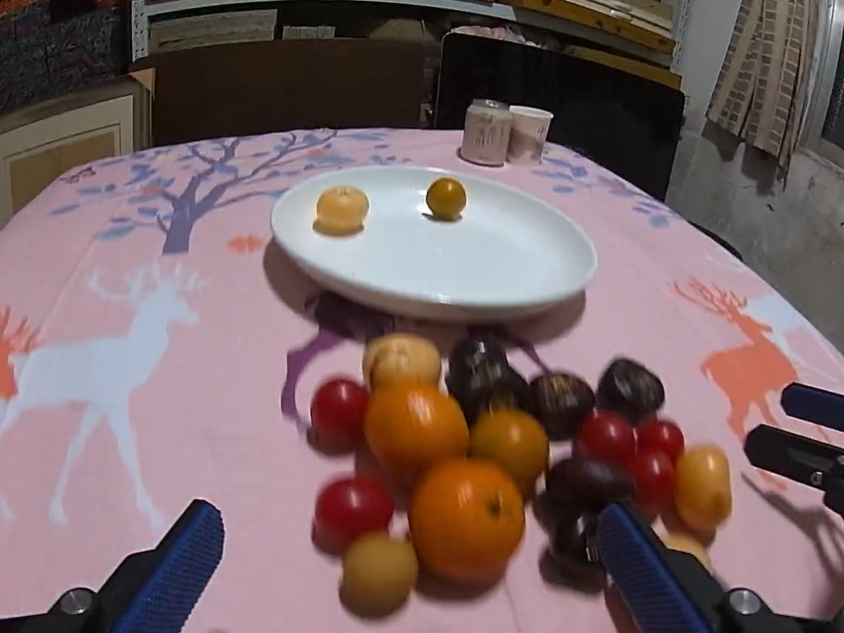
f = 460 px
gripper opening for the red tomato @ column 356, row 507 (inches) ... 1.3
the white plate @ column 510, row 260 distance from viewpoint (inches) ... 14.6
